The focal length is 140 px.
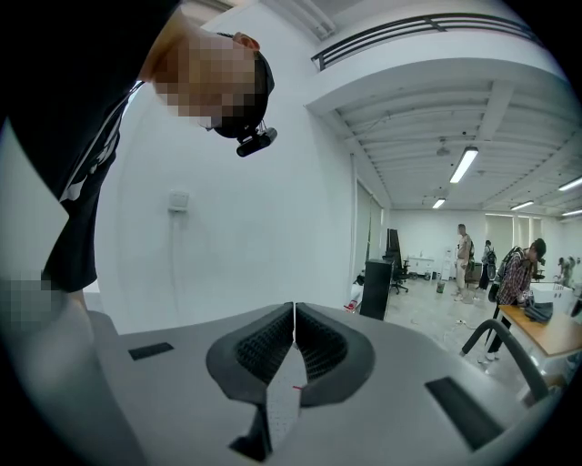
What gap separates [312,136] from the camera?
3.786 feet

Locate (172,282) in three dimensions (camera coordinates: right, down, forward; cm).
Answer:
(-56.1, 21.1, 48.2)

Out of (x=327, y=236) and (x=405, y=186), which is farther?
(x=405, y=186)

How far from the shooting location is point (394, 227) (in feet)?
15.49

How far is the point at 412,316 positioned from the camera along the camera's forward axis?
1950mm

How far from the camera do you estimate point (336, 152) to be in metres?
1.50

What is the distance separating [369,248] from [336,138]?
305.0 cm

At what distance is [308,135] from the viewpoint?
43.62 inches

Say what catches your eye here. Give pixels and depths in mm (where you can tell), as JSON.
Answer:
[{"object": "black cabinet", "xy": [374, 288], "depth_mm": 1927}, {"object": "wooden bench", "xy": [546, 333]}]

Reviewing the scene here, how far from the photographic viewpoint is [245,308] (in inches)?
29.54

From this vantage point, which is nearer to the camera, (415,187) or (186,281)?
(186,281)

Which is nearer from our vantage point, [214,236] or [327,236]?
[214,236]

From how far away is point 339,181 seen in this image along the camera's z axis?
157.8 centimetres

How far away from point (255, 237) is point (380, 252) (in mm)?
5205

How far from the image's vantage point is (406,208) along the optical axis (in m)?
4.40

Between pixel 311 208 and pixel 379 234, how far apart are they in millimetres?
4413

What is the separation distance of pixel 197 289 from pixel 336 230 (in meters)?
1.42

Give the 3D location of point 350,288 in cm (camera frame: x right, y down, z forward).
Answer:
(84.8, 80.1, 196.3)
